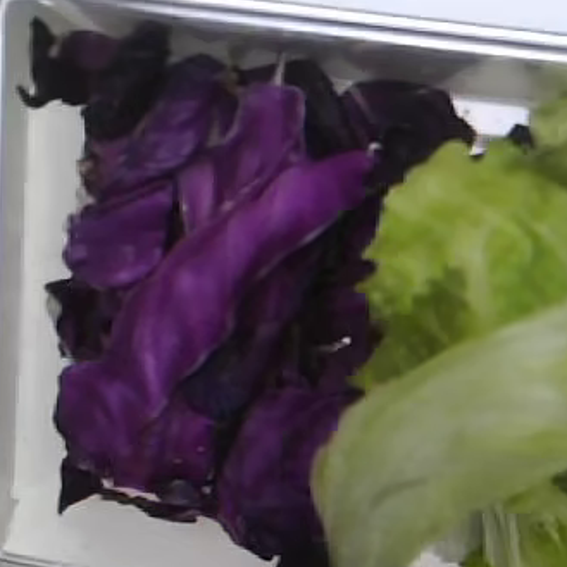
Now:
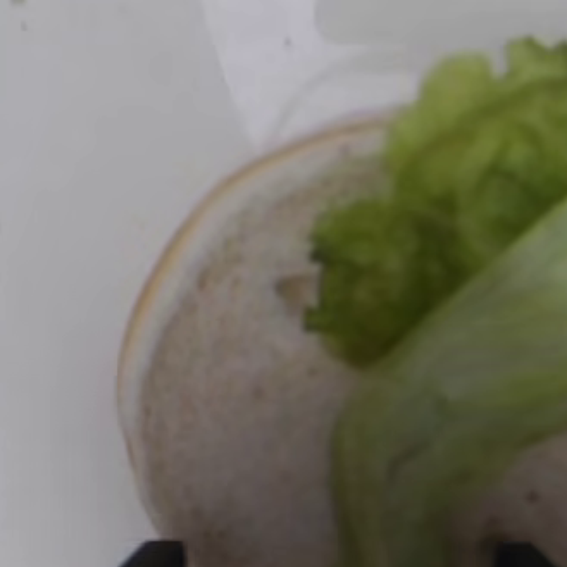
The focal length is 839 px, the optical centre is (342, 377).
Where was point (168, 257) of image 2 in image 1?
out of view
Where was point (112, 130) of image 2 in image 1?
out of view
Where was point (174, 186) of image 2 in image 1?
out of view
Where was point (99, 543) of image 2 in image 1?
out of view
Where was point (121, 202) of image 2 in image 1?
out of view
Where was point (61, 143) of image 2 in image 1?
out of view
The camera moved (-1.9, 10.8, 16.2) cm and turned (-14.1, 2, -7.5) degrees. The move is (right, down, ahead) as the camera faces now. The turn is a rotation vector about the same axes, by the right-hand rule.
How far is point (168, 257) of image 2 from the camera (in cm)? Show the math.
In image 1: out of view, so can't triangulate
Estimated depth: about 11.8 cm
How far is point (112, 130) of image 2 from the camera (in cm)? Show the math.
In image 1: out of view, so can't triangulate
Estimated depth: about 12.5 cm
